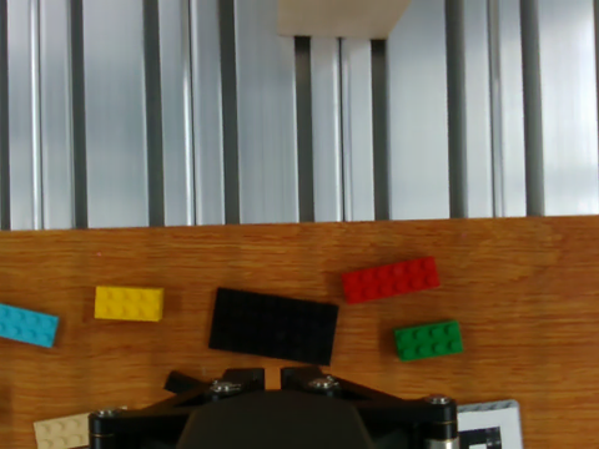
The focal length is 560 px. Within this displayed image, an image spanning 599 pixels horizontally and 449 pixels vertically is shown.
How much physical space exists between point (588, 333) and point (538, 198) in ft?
0.247

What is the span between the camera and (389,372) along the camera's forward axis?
0.298 meters

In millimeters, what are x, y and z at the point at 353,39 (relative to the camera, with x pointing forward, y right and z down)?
(301, 29, -98)

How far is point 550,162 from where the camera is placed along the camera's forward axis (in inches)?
12.06

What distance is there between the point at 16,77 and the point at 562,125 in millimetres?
289

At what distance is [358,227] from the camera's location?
29.8 centimetres

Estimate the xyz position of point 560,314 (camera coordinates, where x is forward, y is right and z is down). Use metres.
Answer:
(0.303, 0.137, 0.048)

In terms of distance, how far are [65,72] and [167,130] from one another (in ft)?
0.201

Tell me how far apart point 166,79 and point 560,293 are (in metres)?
0.236

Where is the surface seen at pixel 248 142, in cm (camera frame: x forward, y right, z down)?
(29.8, -2.7, -4.3)

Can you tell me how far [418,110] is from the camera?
0.303 m

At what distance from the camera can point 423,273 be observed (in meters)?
0.289

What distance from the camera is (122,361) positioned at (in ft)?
0.954

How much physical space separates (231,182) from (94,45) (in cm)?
10.2

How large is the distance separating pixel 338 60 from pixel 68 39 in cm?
14.3

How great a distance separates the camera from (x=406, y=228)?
0.300m

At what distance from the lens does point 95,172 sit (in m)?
0.294

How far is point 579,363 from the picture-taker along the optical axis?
303 mm
